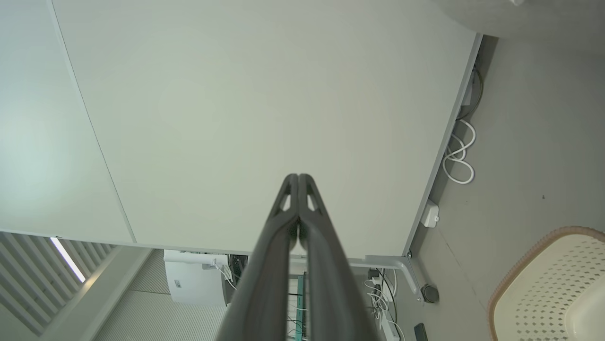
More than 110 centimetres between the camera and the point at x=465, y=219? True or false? false
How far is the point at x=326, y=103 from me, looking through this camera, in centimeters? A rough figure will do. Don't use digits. sixty-eight centimetres
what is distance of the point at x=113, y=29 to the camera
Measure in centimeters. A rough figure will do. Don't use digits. sixty centimetres
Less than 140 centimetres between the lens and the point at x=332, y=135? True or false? true
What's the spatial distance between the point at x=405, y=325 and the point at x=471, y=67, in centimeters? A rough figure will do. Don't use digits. one hundred thirteen centimetres
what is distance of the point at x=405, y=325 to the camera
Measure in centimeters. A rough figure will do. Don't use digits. one hundred nine centimetres
